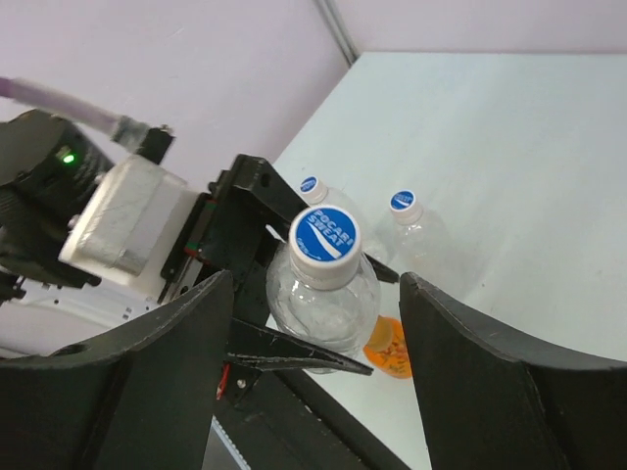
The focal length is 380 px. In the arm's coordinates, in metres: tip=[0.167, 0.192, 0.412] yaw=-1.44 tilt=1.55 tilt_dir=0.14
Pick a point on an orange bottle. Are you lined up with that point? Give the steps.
Orange bottle: pixel (386, 348)
Where the gripper would land if it went straight down: (314, 280)
Error right in the image: about -0.081 m (measured in the arm's xy plane; from this camera angle, the point appears right of the landing spot)
Error up in the image: about 0.093 m (measured in the arm's xy plane; from this camera angle, the point appears below the landing spot)
Image right, in the arm's axes = (cos(yaw), sin(yaw)) = (cos(-1.44), sin(-1.44)) = (0.130, -0.991)
Image up, in the arm's axes = (-sin(yaw), cos(yaw)) = (0.991, 0.130)
Move = error right * image right + error up * image up = -0.081 * (0.130, -0.991) + 0.093 * (0.991, 0.130) = (0.082, 0.092) m
Goal = tip + move = (0.167, 0.192) + (0.082, 0.092) = (0.249, 0.284) m
Distance to move = sqrt(0.082^2 + 0.092^2) = 0.123 m
Lined up (within 0.02 m)? 0.123 >= 0.02, so no
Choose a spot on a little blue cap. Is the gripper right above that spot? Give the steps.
Little blue cap: pixel (314, 191)
Where the gripper would land if it went straight down: (314, 280)
Error right in the image: about -0.110 m
Error up in the image: about 0.263 m
Image right, in the arm's axes = (cos(yaw), sin(yaw)) = (cos(-1.44), sin(-1.44)) = (0.130, -0.991)
Image up, in the arm's axes = (-sin(yaw), cos(yaw)) = (0.991, 0.130)
Move = error right * image right + error up * image up = -0.110 * (0.130, -0.991) + 0.263 * (0.991, 0.130) = (0.246, 0.143) m
Goal = tip + move = (0.167, 0.192) + (0.246, 0.143) = (0.413, 0.335) m
Distance to move = sqrt(0.246^2 + 0.143^2) = 0.285 m
Lined up (within 0.02 m)? 0.285 >= 0.02, so no
